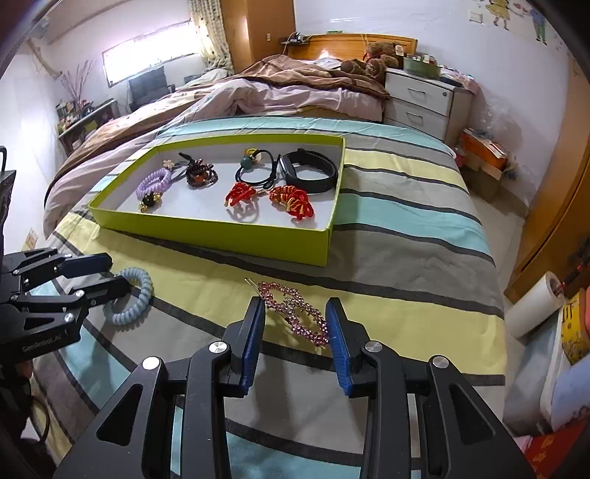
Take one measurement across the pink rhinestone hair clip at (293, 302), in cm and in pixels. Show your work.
True span ≈ 1.8 cm
Edge pixels: (281, 316), (301, 295)
Span in pixels = √((301 − 281)² + (316 − 295)²) = 29 px
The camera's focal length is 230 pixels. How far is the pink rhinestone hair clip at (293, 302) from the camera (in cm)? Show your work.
Distance from the camera = focal length × true span / span in pixels = 230 × 1.8 / 29 = 14.3 cm
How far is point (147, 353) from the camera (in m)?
0.116
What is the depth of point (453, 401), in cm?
4.7
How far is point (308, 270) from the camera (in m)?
0.154
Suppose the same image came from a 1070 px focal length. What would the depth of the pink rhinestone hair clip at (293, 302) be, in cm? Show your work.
Distance from the camera = focal length × true span / span in pixels = 1070 × 1.8 / 29 = 66.4 cm
